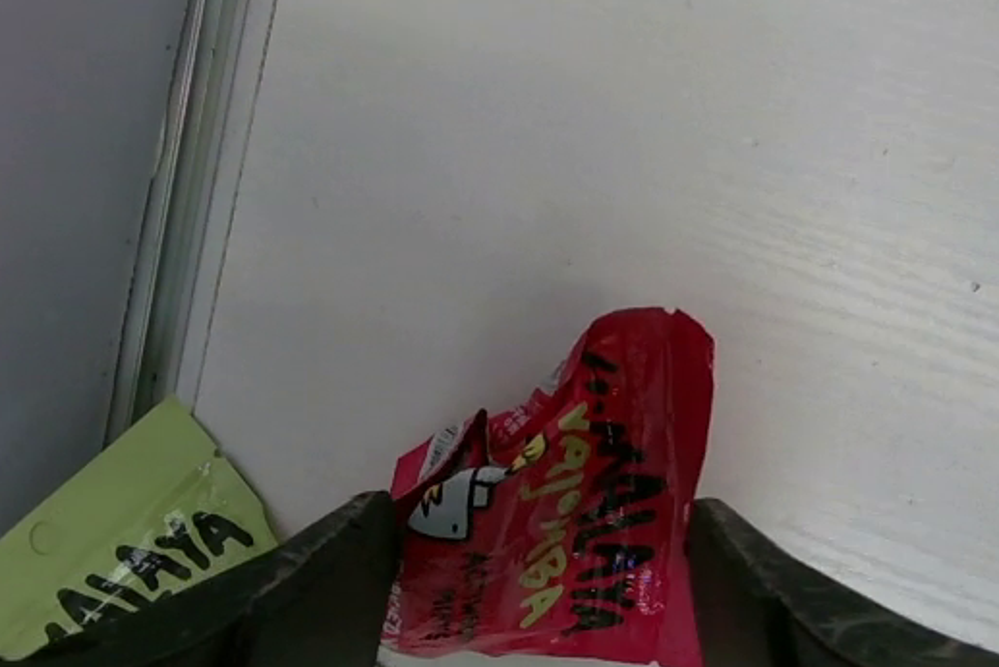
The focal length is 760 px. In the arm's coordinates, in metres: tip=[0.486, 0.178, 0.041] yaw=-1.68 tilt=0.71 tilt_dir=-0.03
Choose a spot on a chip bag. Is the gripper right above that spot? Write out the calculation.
Chip bag: at (540, 509)
Spot straight below the gripper: (540, 514)
Offset right in the picture ≈ 0.001 m
Offset up in the picture ≈ 0.003 m
Picture right, in the arm's axes = (cos(yaw), sin(yaw)) = (cos(-1.68), sin(-1.68)) = (-0.109, -0.994)
Picture up, in the arm's axes = (-sin(yaw), cos(yaw)) = (0.994, -0.109)
Move = offset right × picture right + offset up × picture up = 0.001 × (-0.109, -0.994) + 0.003 × (0.994, -0.109) = (0.003, -0.001) m
Target = tip + move = (0.486, 0.178) + (0.003, -0.001) = (0.489, 0.177) m
Length of the move = √(0.003² + (-0.001)²) = 0.003 m
Lined up (within 0.02 m)? 0.003 < 0.02, so yes
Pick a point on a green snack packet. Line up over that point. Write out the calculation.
Green snack packet: at (159, 517)
Spot straight below the gripper: (540, 514)
Offset right in the picture ≈ -0.089 m
Offset up in the picture ≈ -0.008 m
Picture right, in the arm's axes = (cos(yaw), sin(yaw)) = (cos(-1.68), sin(-1.68)) = (-0.109, -0.994)
Picture up, in the arm's axes = (-sin(yaw), cos(yaw)) = (0.994, -0.109)
Move = offset right × picture right + offset up × picture up = -0.089 × (-0.109, -0.994) + (-0.008) × (0.994, -0.109) = (0.002, 0.089) m
Target = tip + move = (0.486, 0.178) + (0.002, 0.089) = (0.488, 0.267) m
Length of the move = √(0.002² + 0.089²) = 0.089 m
Lined up already (within 0.02 m)? 0.089 ≥ 0.02, so no
